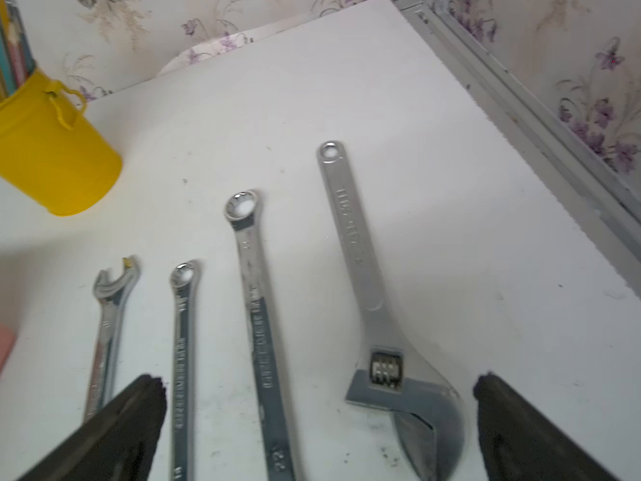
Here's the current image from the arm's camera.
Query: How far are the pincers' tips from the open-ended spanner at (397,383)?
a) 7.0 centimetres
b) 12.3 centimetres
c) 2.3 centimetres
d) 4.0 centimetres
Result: b)
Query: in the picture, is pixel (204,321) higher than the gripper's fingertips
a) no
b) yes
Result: b)
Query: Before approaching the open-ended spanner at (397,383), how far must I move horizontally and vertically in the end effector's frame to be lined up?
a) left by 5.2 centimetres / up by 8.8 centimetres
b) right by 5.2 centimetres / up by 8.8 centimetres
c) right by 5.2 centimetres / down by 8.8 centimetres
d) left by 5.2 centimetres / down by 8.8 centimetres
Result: c)
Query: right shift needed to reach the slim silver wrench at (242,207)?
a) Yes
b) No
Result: b)
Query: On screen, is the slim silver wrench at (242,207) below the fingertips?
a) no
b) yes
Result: a)
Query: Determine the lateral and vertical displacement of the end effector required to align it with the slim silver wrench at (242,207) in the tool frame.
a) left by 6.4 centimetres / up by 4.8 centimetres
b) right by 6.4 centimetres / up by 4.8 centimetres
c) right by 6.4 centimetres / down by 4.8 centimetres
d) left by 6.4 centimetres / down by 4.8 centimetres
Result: d)
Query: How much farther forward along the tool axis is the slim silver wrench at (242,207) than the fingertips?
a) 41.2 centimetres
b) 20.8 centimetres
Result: b)
